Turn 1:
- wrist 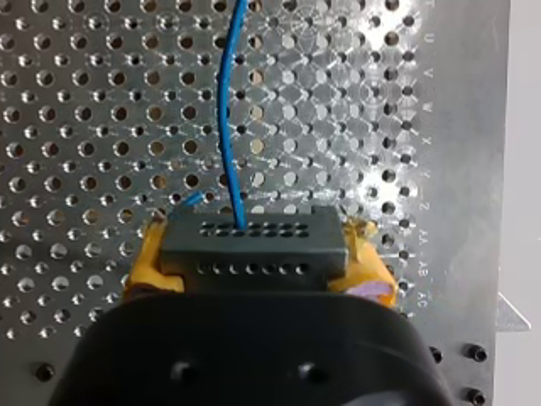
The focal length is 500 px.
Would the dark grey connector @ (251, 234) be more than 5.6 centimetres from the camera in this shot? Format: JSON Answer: {"value": true}
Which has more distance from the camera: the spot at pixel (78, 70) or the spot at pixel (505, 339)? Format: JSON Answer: {"value": "spot at pixel (505, 339)"}
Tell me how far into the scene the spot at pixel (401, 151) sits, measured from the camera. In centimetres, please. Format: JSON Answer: {"value_cm": 31.3}
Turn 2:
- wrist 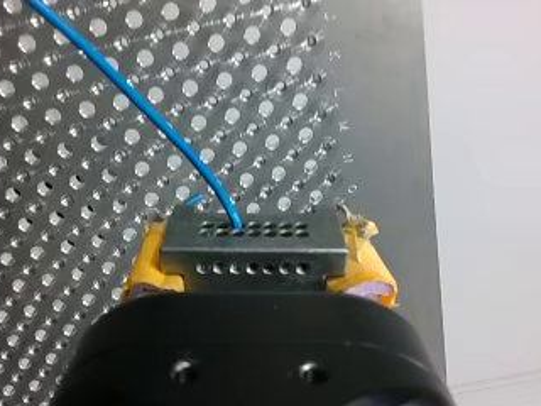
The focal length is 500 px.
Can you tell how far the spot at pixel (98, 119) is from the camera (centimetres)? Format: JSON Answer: {"value_cm": 29.1}
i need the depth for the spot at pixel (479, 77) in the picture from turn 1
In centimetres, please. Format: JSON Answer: {"value_cm": 31.2}
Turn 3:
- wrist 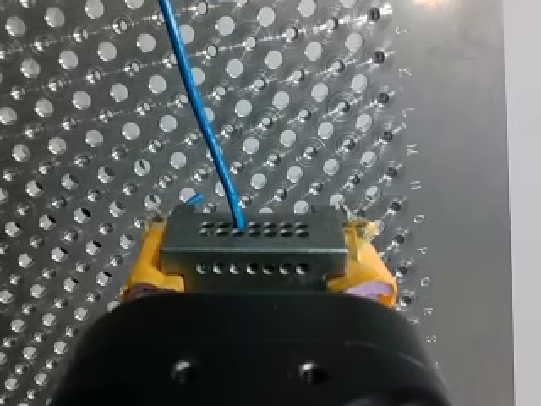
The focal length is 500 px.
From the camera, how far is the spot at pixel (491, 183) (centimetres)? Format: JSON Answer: {"value_cm": 28.2}
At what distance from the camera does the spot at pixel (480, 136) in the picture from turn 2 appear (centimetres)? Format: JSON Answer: {"value_cm": 50.7}
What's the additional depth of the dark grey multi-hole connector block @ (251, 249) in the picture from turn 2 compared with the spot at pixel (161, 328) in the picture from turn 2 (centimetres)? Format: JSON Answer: {"value_cm": 3.5}
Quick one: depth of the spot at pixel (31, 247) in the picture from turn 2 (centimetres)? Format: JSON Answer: {"value_cm": 31.9}
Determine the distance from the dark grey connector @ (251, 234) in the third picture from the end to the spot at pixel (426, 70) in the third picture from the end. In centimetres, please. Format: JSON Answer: {"value_cm": 22.8}
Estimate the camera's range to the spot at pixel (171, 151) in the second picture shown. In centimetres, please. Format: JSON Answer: {"value_cm": 30.1}
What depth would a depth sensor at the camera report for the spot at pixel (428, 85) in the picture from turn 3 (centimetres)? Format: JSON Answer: {"value_cm": 26.2}
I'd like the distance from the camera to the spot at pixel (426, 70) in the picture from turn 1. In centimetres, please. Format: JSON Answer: {"value_cm": 30.8}
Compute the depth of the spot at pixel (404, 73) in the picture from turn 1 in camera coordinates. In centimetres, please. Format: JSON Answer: {"value_cm": 30.7}
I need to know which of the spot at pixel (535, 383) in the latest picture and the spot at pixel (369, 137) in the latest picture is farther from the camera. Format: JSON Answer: {"value": "spot at pixel (535, 383) in the latest picture"}
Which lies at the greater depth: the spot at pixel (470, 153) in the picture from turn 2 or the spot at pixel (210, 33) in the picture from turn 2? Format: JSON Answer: {"value": "spot at pixel (470, 153) in the picture from turn 2"}
